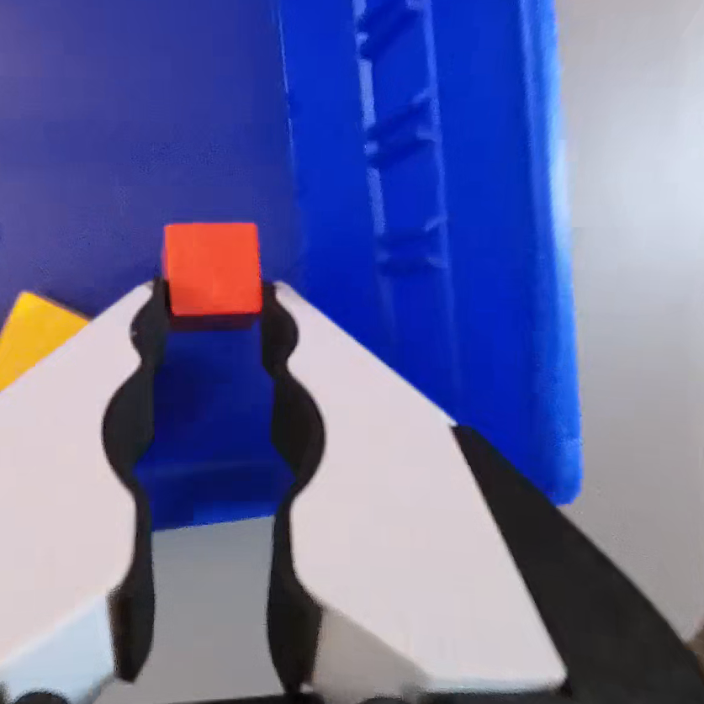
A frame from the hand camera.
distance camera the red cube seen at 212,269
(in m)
About 0.135 metres
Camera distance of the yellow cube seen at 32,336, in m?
About 0.153 metres
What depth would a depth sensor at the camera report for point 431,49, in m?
About 0.128 metres
